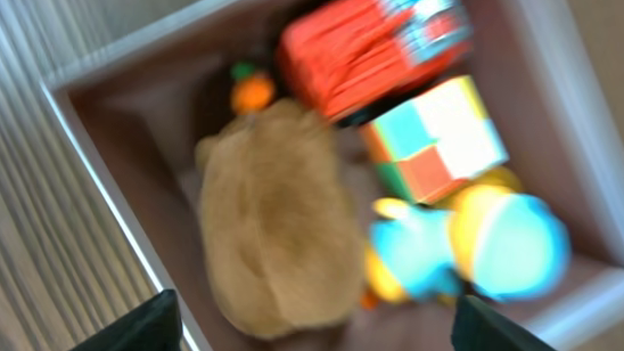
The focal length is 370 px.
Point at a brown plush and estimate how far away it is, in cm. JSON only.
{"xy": [284, 238], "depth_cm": 15.8}
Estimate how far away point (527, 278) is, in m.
0.180
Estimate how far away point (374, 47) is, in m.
0.171
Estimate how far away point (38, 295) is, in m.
0.224
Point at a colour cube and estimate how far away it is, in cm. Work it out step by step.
Location: (433, 139)
Edge pixels: (411, 99), (456, 187)
Apparent size = √((456 - 411)² + (187 - 99)²) = 99 px
Real size ≈ 5.4 cm
Depth = focal length × real size / apparent size = 370 × 5.4 / 99 = 20.2 cm
